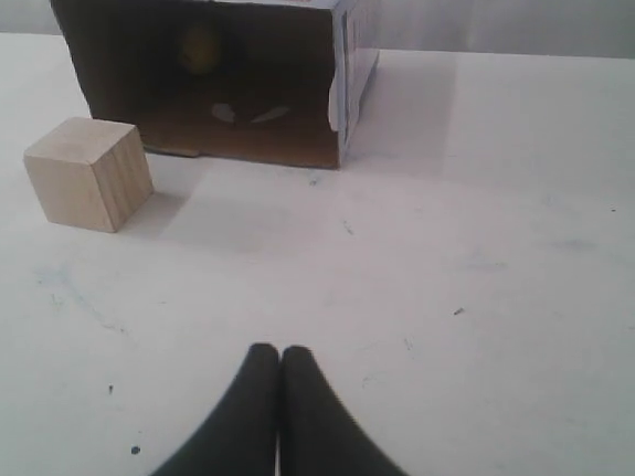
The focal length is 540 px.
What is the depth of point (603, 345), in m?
0.305
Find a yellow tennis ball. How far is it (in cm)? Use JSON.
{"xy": [198, 48], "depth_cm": 61.3}
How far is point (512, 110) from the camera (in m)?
0.530
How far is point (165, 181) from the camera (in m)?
0.468
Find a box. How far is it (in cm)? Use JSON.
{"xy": [350, 69], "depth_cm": 45.6}
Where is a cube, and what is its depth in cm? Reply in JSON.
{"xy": [93, 171], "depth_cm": 37.9}
